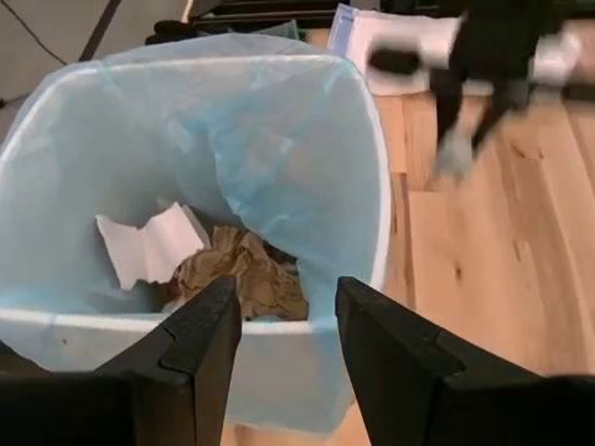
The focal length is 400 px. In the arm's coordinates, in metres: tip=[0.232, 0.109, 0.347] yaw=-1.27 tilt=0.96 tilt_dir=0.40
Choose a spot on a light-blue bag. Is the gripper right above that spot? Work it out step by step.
Light-blue bag: pixel (267, 161)
Going straight down, the gripper lands at: (308, 382)
Offset right in the image ≈ -0.020 m
Offset up in the image ≈ 0.168 m
Image right, in the arm's axes = (cos(yaw), sin(yaw)) = (cos(-1.27), sin(-1.27)) = (0.296, -0.955)
Image up, in the arm's axes = (-sin(yaw), cos(yaw)) = (0.955, 0.296)
Move = offset right · image right + offset up · image up = -0.020 · (0.296, -0.955) + 0.168 · (0.955, 0.296) = (0.155, 0.069) m
New position = tip + move = (0.232, 0.109) + (0.155, 0.069) = (0.387, 0.178) m
Length of the move = √(0.155² + 0.069²) = 0.170 m
Lined up (within 0.02 m)? 0.170 ≥ 0.02, so no
